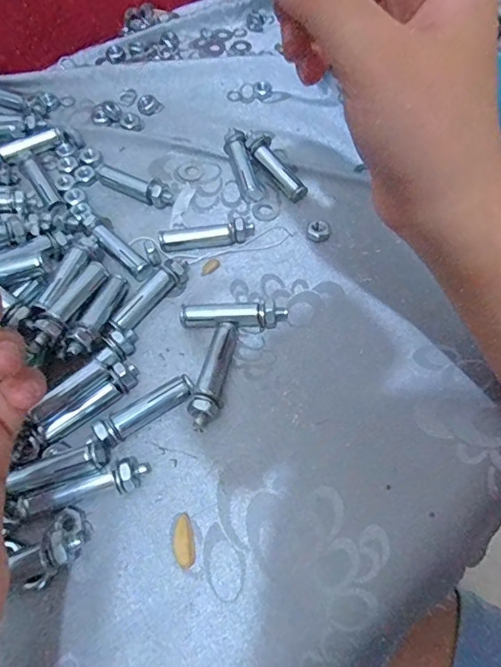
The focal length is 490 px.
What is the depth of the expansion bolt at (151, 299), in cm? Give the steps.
Opposite edges: (113, 328), (185, 262)
Physical size ≈ 5.3 cm
Apparent size = √((185 − 113)² + (328 − 262)²) = 98 px
Distance from the camera = focal length × physical size ÷ apparent size = 490 × 5.3 ÷ 98 = 26.5 cm
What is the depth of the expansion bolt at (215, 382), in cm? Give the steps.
Opposite edges: (234, 324), (195, 428)
Physical size ≈ 5.6 cm
Apparent size = √((234 − 195)² + (428 − 324)²) = 111 px
Distance from the camera = focal length × physical size ÷ apparent size = 490 × 5.6 ÷ 111 = 24.7 cm
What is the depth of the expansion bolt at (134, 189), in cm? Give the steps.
Opposite edges: (94, 171), (173, 201)
Physical size ≈ 5.3 cm
Apparent size = √((173 − 94)² + (201 − 171)²) = 85 px
Distance from the camera = focal length × physical size ÷ apparent size = 490 × 5.3 ÷ 85 = 30.6 cm
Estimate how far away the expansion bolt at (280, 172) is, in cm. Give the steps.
Opposite edges: (251, 135), (299, 201)
Physical size ≈ 5.1 cm
Apparent size = √((299 − 251)² + (201 − 135)²) = 82 px
Distance from the camera = focal length × physical size ÷ apparent size = 490 × 5.1 ÷ 82 = 30.5 cm
